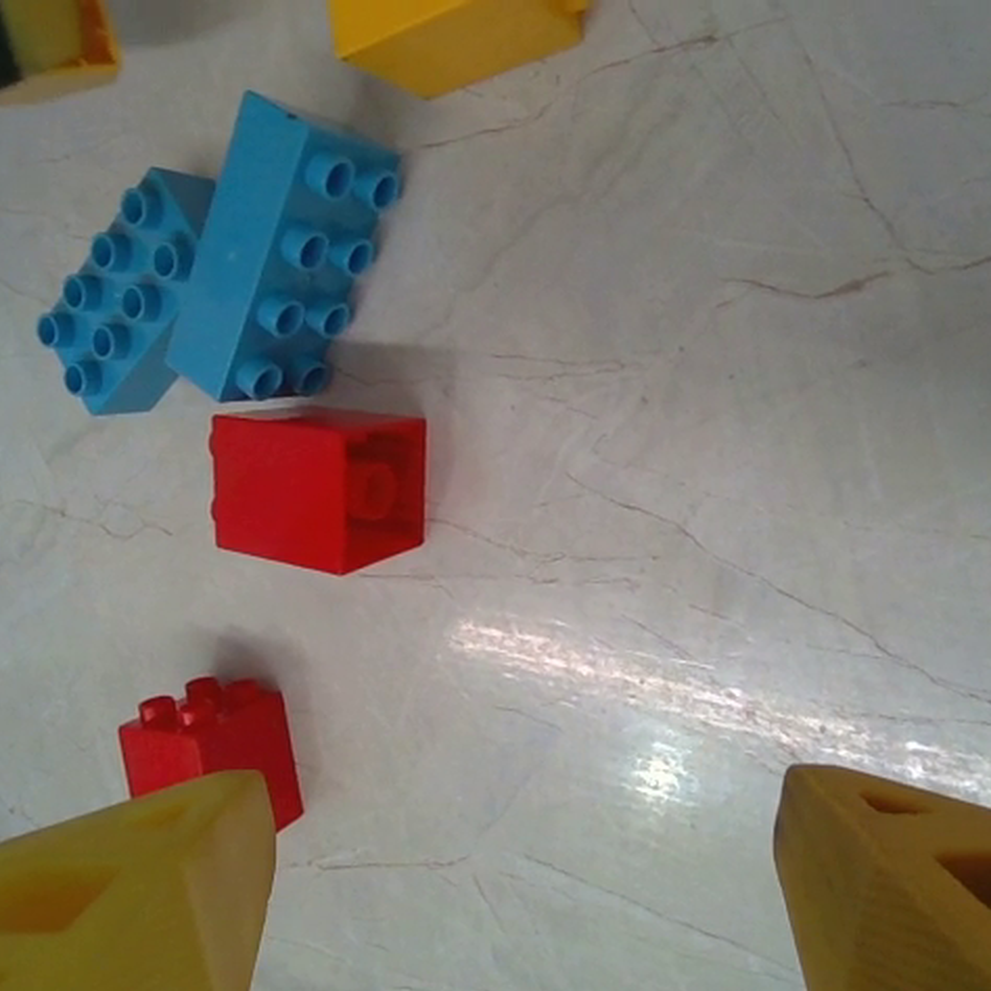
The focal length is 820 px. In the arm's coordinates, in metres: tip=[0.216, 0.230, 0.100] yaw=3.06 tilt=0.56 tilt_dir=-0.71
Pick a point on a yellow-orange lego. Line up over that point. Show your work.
Yellow-orange lego: at (431, 47)
Where the gripper would land: (716, 617)
Error right in the image: about -0.049 m
Error up in the image: about 0.113 m
Image right, in the arm's axes = (cos(yaw), sin(yaw)) = (cos(3.06), sin(3.06)) = (-0.997, 0.082)
Image up, in the arm's axes = (-sin(yaw), cos(yaw)) = (-0.082, -0.997)
Move = error right * image right + error up * image up = -0.049 * (-0.997, 0.082) + 0.113 * (-0.082, -0.997) = (0.040, -0.117) m
Goal = tip + move = (0.216, 0.230) + (0.040, -0.117) = (0.256, 0.113) m
Length of the move = sqrt(0.040^2 + (-0.117)^2) = 0.124 m
Lined up before moving (within 0.02 m)? 0.124 >= 0.02, so no
